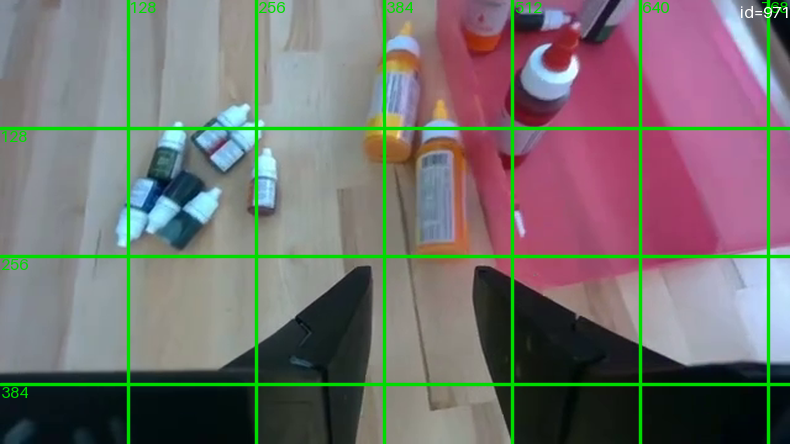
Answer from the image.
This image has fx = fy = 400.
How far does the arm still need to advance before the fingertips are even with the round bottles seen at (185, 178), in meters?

0.170 m from the fingertips.

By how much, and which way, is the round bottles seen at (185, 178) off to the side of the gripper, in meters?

Just about 0.153 m left.

